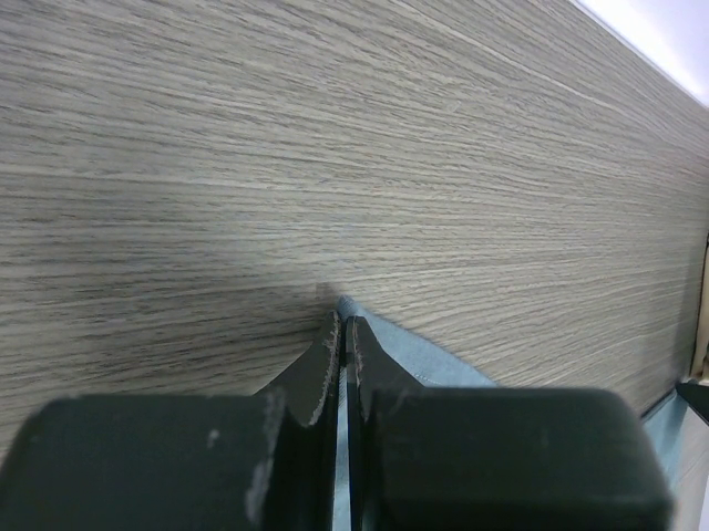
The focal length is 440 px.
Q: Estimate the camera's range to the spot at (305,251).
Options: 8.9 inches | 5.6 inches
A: 5.6 inches
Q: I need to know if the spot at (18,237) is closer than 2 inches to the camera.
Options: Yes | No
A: No
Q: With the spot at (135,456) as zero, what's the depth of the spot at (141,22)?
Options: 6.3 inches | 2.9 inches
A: 2.9 inches
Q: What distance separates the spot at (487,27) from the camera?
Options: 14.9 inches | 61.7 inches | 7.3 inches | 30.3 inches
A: 7.3 inches
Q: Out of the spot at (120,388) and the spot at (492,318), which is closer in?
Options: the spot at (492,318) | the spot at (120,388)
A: the spot at (120,388)
